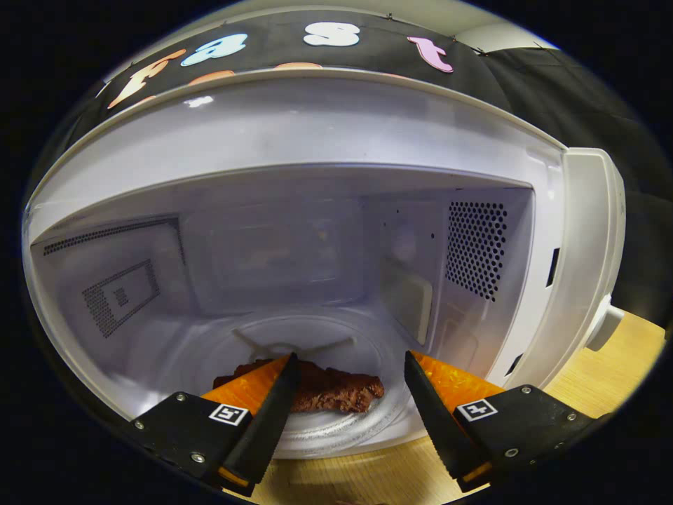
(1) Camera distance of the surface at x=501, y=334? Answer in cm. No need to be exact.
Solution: I'd say 9 cm.
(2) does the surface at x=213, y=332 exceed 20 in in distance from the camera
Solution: No.
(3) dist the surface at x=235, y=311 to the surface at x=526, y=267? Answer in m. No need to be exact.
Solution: The distance is about 0.31 m.
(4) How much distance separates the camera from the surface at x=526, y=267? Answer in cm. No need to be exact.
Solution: Around 8 cm.
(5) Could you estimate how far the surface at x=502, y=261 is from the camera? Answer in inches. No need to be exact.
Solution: That's 4 in.
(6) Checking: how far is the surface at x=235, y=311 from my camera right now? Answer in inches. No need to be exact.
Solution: I'd say 11 in.
